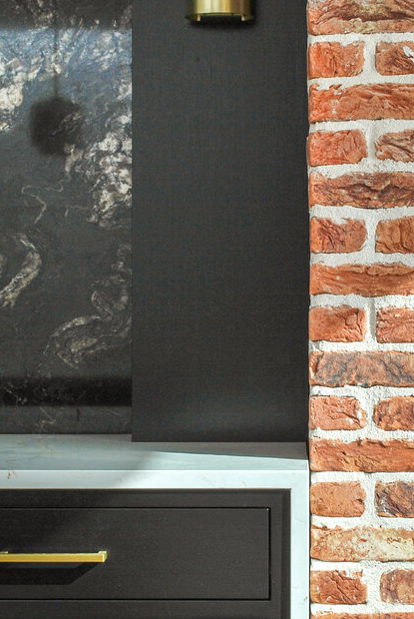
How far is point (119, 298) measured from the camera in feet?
8.44

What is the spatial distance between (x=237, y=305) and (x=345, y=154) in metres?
0.56

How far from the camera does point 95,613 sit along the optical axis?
1.90m

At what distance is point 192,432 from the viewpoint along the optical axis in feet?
7.44

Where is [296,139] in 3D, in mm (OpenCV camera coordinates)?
(215, -406, 2258)

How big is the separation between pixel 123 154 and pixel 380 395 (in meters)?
1.08

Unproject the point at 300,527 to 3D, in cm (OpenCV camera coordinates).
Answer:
(19, 43, 187)

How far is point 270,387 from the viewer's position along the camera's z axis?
2.25 metres

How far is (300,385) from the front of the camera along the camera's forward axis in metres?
2.25

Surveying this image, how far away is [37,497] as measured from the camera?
1918mm

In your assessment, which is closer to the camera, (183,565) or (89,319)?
(183,565)

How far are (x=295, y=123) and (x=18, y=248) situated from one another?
83cm

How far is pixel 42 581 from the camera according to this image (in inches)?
75.4

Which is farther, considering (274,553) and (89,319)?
(89,319)

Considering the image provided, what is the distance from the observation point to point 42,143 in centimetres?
257

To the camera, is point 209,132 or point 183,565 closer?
point 183,565

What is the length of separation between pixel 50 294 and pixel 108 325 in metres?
0.18

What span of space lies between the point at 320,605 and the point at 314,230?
2.43ft

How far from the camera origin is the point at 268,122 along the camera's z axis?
2267 millimetres

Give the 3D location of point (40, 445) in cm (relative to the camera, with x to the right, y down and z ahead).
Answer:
(-39, 32, 228)

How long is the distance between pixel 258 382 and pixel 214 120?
635 millimetres
